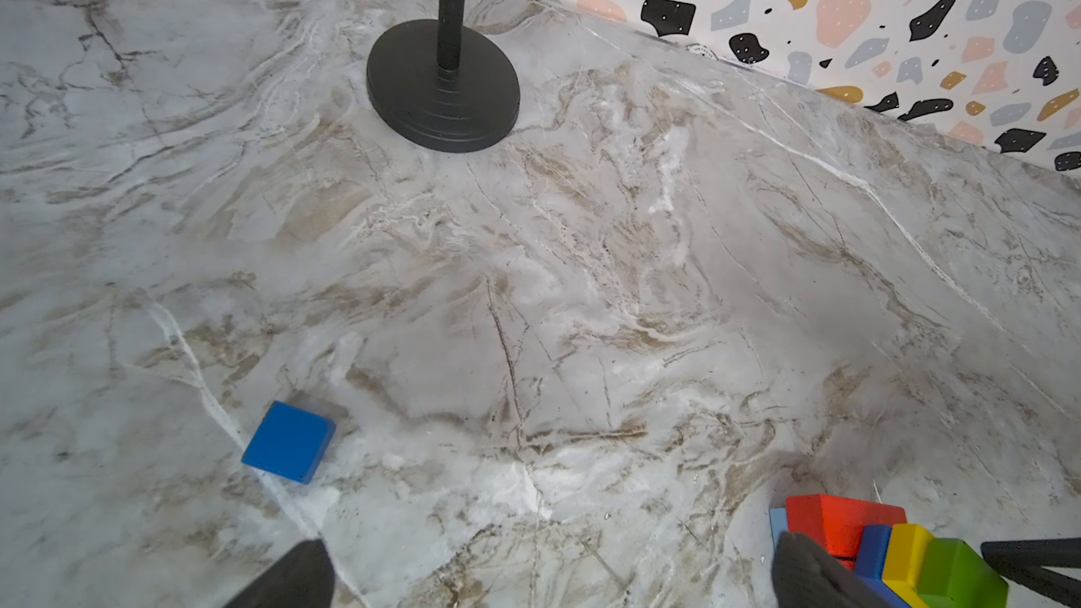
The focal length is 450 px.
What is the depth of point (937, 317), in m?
0.409
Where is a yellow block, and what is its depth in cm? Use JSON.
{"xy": [910, 538], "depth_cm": 22.6}
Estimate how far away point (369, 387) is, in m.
0.254
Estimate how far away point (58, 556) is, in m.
0.193
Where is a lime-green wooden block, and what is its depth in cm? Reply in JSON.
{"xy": [963, 588], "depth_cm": 20.4}
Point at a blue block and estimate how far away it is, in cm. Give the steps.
Pixel: (292, 436)
Edge pixels: (256, 431), (323, 454)
Span in the image = √((323 - 256)² + (454 - 431)²) = 71 px
Actual span ≈ 3.3 cm
Distance from the camera = focal length · actual span / span in the image = 450 · 3.3 / 71 = 20.9 cm
